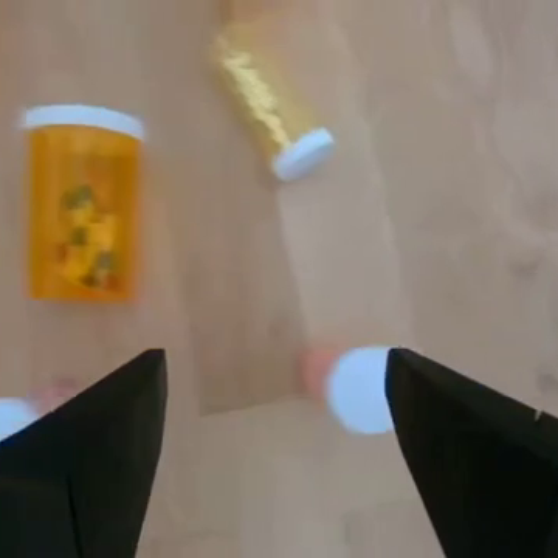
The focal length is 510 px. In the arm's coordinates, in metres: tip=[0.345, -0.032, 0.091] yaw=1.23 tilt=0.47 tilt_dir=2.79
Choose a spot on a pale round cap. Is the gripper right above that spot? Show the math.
Pale round cap: at (357, 378)
Spot straight below the gripper: (251, 353)
Error right in the image: about 0.028 m
Error up in the image: about -0.005 m
Image right, in the arm's axes = (cos(yaw), sin(yaw)) = (cos(1.23), sin(1.23)) = (0.334, 0.942)
Image up, in the arm's axes = (-sin(yaw), cos(yaw)) = (-0.942, 0.334)
Move = error right * image right + error up * image up = 0.028 * (0.334, 0.942) + (-0.005) * (-0.942, 0.334) = (0.014, 0.025) m
Goal = tip + move = (0.345, -0.032) + (0.014, 0.025) = (0.359, -0.007) m
Distance to move = sqrt(0.014^2 + 0.025^2) = 0.029 m
Lined up (within 0.02 m)? 0.029 >= 0.02, so no
